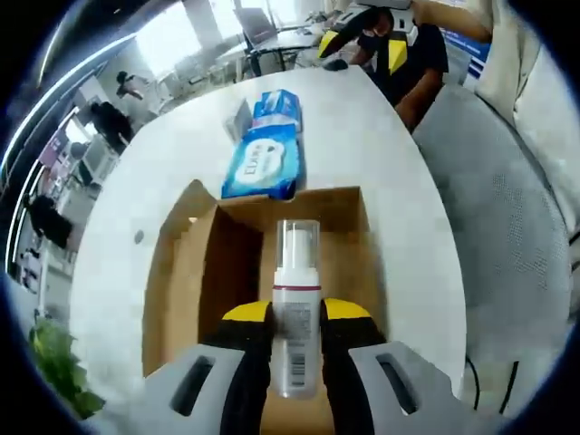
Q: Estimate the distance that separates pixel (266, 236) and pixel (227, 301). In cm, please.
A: roughly 10.9 cm
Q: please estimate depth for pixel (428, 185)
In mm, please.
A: roughly 261 mm
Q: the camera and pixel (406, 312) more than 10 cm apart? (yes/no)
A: yes
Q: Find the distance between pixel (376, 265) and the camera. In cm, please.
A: roughly 22.1 cm
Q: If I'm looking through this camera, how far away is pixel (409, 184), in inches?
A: roughly 10.6 in
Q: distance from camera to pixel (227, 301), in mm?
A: roughly 184 mm
